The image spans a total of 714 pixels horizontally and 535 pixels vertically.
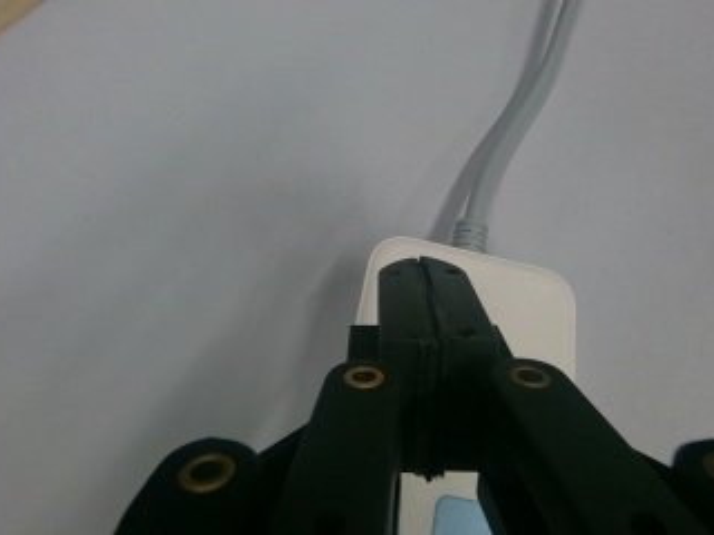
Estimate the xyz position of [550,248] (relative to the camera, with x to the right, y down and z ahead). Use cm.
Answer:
(8.0, -0.8, 19.7)

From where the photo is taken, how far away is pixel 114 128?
0.197m

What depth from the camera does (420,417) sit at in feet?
0.262

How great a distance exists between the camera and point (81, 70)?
0.206 m

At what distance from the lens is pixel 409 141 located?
209 millimetres

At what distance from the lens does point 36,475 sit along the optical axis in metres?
0.150

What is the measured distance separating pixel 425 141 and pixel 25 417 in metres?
0.178

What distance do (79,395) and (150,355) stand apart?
24 millimetres

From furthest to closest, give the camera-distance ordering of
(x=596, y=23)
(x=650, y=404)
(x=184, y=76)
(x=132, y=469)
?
(x=596, y=23)
(x=184, y=76)
(x=650, y=404)
(x=132, y=469)

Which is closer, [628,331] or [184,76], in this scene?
[628,331]

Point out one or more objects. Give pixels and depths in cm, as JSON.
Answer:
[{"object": "power strip", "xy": [523, 302], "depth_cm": 15.5}]

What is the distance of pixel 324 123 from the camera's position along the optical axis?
0.684ft

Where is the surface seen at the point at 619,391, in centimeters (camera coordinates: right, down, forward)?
(9.8, 4.6, 17.8)

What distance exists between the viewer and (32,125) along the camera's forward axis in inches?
7.64

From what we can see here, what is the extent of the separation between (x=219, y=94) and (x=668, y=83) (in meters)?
0.219

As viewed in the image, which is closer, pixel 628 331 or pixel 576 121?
pixel 628 331

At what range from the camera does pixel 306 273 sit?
0.600 ft

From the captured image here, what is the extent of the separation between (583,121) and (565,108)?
1.0 centimetres
